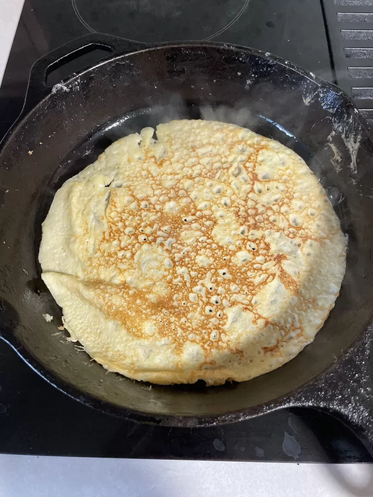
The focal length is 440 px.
how far is the surface at (211,212) from the crepe near (193,254) in real life
Report lengths in cm. Answer in JSON. Answer: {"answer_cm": 4.0}
how far is the skillet handle near (68,57) from the cast iron handle hole near (76,62) in real life
Report lengths in cm. Answer in JSON. Answer: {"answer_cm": 5.6}
how far is the surface at (307,306) from the surface at (159,220) in real life
Report lengths in cm. Answer in JSON. Answer: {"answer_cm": 13.7}
i need the depth for the skillet handle near (68,57)
Report lengths in cm. Answer in JSON. Answer: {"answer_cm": 38.8}
